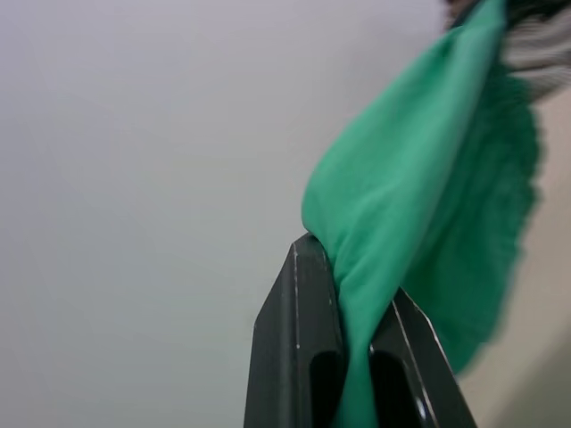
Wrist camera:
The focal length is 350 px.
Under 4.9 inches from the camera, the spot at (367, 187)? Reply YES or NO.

YES

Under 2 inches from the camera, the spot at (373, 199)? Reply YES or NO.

NO

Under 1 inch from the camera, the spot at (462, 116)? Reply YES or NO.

NO

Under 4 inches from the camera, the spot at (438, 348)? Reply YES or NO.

YES

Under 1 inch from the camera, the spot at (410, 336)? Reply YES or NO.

NO

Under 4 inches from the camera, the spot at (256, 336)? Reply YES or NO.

YES

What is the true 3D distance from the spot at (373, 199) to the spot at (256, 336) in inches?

Roughly 1.5 inches in a straight line.

